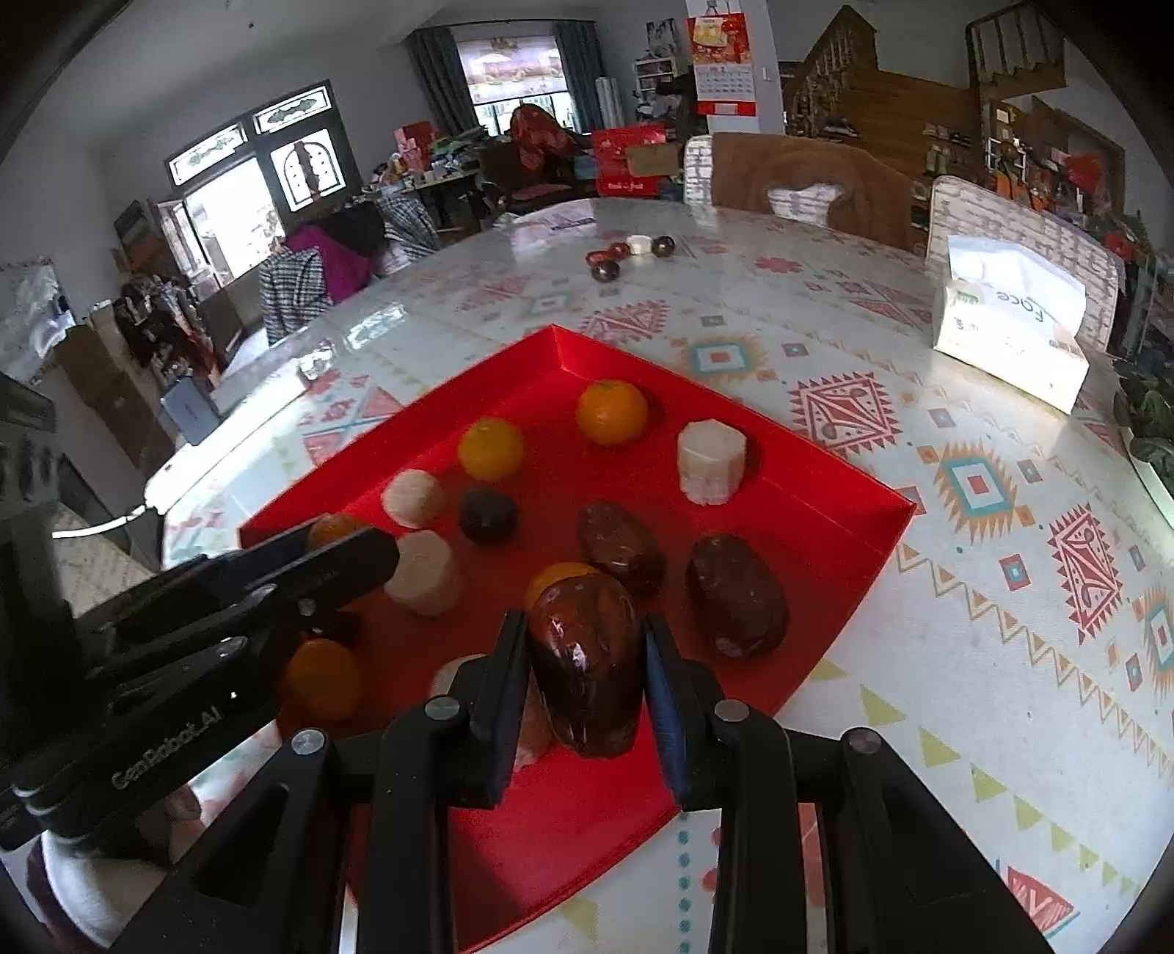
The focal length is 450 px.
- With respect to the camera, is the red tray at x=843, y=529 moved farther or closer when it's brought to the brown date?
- closer
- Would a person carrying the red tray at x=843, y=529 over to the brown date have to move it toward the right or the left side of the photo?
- left
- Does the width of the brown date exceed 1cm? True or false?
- true
